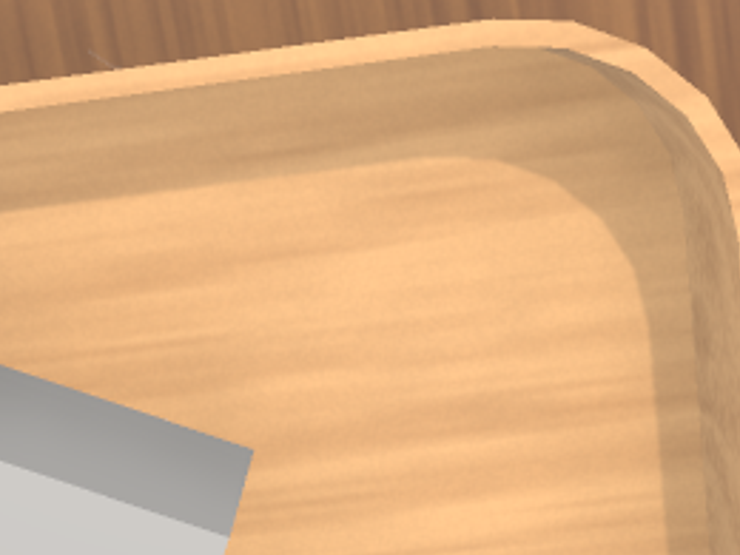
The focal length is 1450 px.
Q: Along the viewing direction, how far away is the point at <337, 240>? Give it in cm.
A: about 20.3 cm
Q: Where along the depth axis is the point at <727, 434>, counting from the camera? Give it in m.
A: about 0.190 m
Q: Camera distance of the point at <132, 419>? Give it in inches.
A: about 7.9 in
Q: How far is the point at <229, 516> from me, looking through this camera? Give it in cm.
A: about 17.7 cm
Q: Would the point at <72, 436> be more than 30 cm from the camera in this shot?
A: no
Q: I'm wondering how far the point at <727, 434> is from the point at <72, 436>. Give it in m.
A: about 0.085 m
